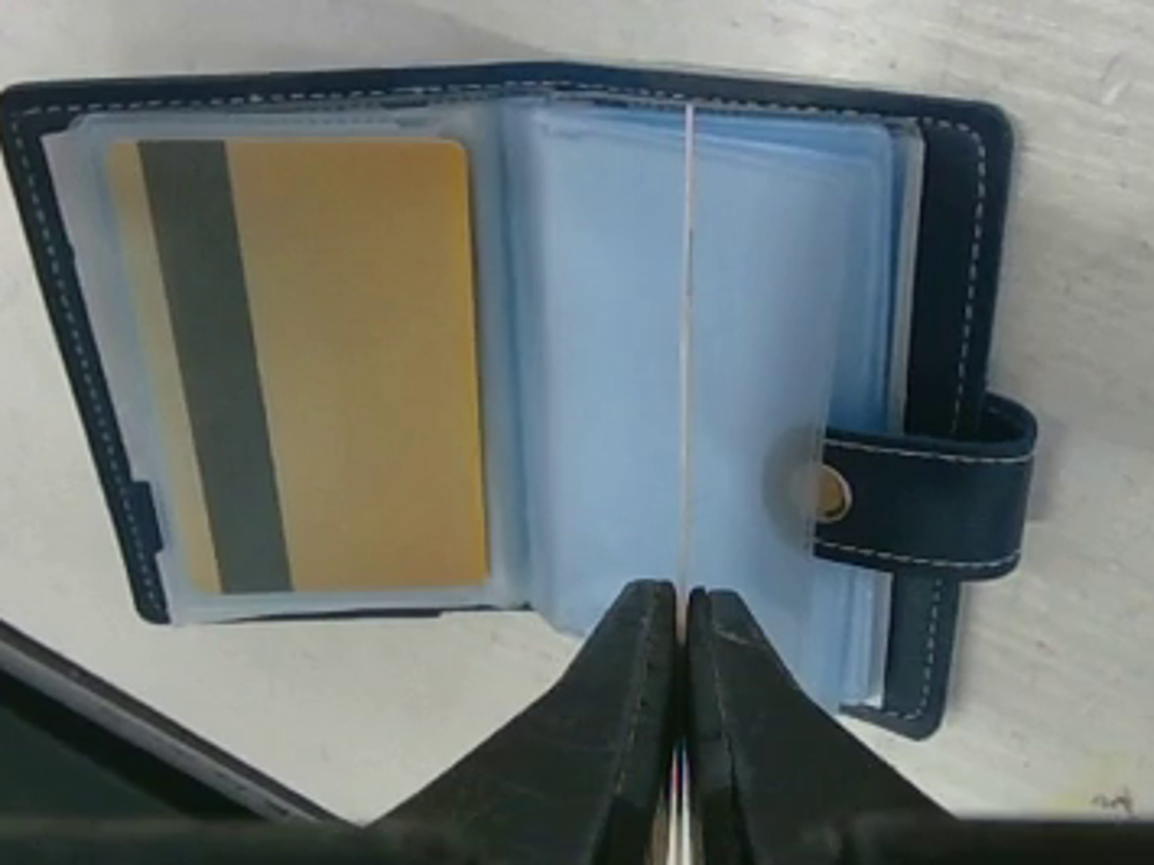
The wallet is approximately 96 millimetres in width.
